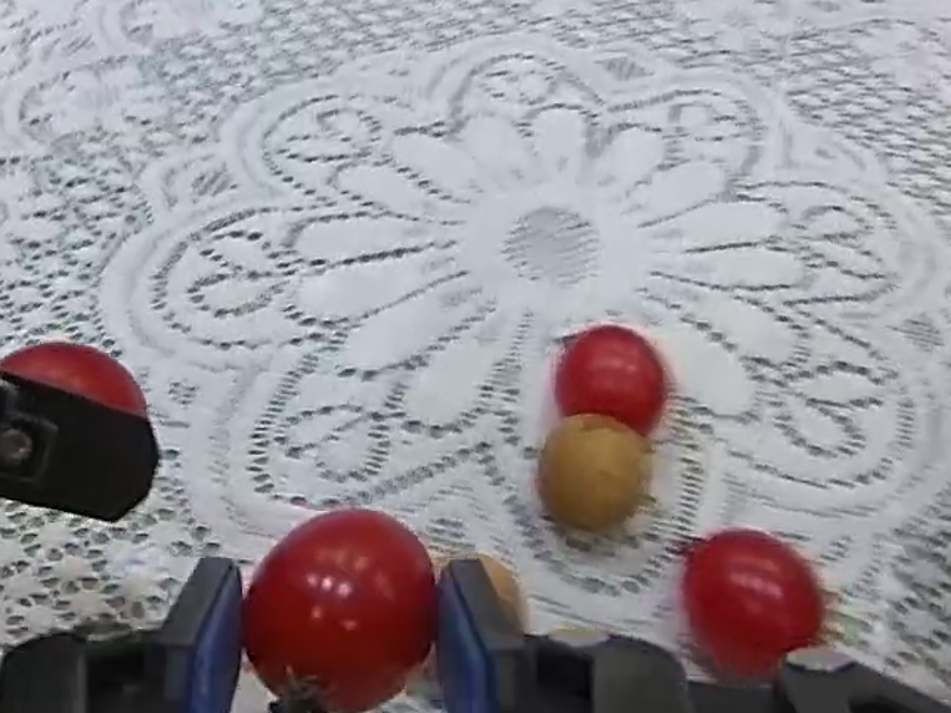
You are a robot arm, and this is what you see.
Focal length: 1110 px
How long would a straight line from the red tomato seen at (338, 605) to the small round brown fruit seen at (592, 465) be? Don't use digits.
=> Eleven centimetres
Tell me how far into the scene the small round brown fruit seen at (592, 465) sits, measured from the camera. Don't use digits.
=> Twenty-four centimetres
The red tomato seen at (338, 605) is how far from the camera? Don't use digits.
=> Fourteen centimetres
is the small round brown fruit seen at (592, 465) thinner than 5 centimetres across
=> Yep
